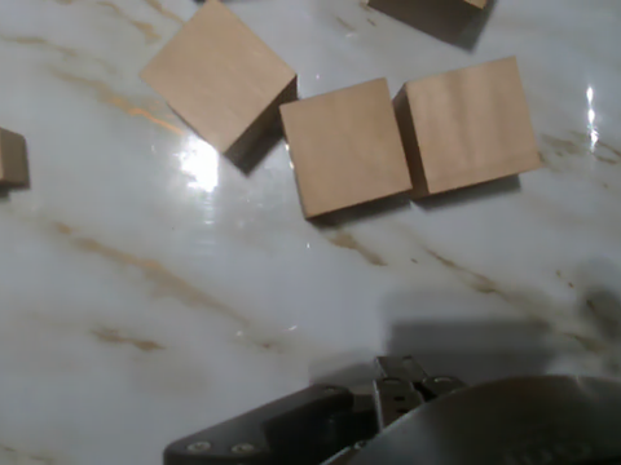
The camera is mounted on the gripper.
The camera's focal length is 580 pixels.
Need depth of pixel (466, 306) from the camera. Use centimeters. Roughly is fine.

Roughly 37 cm.

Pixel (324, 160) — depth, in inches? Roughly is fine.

Roughly 12 in.

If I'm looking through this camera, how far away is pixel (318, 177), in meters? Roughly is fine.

Roughly 0.30 m.

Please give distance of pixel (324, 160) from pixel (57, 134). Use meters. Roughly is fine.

Roughly 0.17 m.

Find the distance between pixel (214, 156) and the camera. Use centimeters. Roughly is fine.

Roughly 36 cm.

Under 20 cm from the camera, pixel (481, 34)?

Nope.

